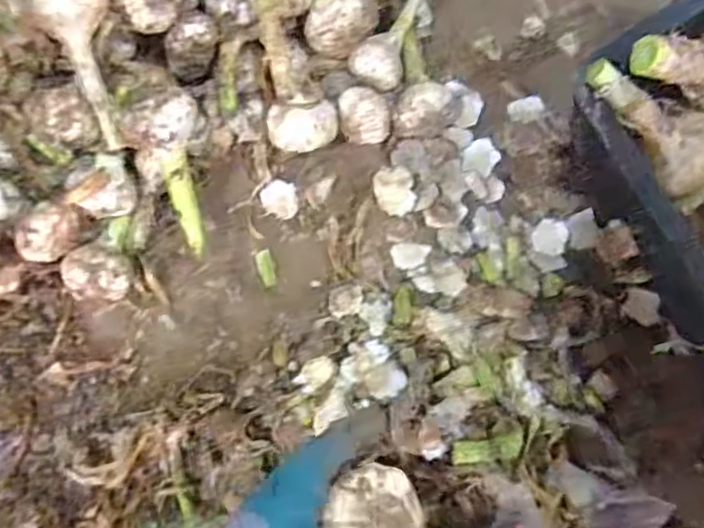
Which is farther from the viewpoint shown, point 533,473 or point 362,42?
point 362,42

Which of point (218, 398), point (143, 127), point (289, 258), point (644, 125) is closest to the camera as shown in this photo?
point (644, 125)

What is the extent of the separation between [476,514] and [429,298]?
0.176 meters

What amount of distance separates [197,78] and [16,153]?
17.0 cm

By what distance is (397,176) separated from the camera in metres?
0.592

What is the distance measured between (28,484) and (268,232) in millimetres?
289

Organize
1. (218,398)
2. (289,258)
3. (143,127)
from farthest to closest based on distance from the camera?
(289,258) → (218,398) → (143,127)

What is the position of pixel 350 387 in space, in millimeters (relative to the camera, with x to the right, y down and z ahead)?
(-2, 100, 523)

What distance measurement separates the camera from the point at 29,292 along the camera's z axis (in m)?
0.566

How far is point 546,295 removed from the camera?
56.8cm

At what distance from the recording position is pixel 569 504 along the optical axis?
51.4 cm

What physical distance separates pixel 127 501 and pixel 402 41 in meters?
0.460

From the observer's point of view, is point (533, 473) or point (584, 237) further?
point (584, 237)

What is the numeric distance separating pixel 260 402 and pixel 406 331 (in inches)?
5.35

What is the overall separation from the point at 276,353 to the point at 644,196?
31.1 centimetres

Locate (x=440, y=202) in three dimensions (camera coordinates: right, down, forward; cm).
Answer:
(8.1, -5.7, 58.2)

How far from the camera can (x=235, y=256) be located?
0.587 meters

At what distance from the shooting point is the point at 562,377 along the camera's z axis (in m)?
0.539

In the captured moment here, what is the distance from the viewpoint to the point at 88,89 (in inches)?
19.14

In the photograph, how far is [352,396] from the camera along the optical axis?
20.45 inches

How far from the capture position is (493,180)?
1.939 ft

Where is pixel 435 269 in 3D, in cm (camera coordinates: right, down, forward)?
(7.5, 0.5, 57.4)

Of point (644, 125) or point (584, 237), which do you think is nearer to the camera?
point (644, 125)
